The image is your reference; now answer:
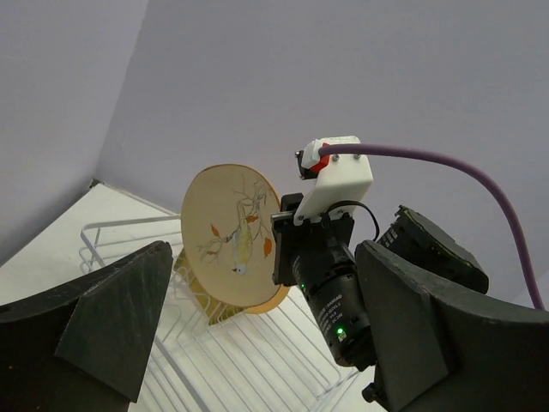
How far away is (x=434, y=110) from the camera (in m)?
0.71

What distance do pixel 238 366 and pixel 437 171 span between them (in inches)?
24.14

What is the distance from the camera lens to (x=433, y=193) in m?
0.82

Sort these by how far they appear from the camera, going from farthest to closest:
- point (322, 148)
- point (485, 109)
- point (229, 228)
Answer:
point (485, 109)
point (229, 228)
point (322, 148)

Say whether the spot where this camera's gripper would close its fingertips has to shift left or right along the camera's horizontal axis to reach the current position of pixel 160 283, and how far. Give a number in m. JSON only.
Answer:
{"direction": "left", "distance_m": 0.042}

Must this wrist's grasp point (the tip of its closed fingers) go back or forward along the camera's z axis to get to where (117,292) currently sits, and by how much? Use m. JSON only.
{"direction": "back", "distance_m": 0.049}

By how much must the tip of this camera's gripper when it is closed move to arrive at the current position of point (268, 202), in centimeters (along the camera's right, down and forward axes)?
(-0.4, -2.7, 26.6)

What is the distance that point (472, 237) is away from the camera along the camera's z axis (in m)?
0.88

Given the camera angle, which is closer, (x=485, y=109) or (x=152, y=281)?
(x=152, y=281)

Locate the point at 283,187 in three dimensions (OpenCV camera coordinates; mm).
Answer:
(16, -56, 803)

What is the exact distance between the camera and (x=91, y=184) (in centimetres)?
78.7

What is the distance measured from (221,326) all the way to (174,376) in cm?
13.2

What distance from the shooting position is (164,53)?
2.154ft

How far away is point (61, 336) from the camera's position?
75 millimetres

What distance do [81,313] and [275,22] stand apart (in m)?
0.67

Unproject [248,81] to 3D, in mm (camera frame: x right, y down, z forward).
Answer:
(-58, -265, 684)

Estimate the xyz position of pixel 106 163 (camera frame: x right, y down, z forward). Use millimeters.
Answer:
(-391, -109, 767)

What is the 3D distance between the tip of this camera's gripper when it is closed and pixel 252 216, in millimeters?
290

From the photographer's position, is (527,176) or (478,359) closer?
(478,359)

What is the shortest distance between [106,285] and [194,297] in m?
0.54

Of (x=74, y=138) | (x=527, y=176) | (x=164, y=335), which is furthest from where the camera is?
(x=527, y=176)

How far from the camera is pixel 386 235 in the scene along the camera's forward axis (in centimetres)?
22.8

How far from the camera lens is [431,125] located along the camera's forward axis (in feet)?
2.40

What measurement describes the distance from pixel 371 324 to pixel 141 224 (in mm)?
663

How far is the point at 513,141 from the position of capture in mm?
752

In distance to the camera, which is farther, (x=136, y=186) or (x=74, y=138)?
(x=136, y=186)

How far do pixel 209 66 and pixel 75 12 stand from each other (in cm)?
28.1
